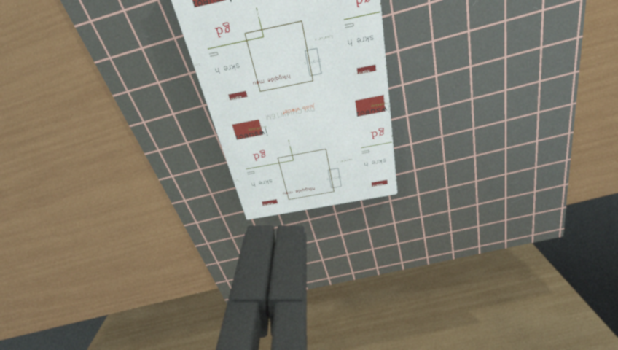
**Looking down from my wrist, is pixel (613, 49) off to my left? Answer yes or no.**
no

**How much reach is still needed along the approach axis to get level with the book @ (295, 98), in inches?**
around 7.5 in

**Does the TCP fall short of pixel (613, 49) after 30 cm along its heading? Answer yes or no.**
no

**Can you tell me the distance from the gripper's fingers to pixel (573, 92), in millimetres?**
around 331 mm

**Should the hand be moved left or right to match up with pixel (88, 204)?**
left

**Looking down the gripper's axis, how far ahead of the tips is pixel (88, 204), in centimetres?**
around 21.3 cm

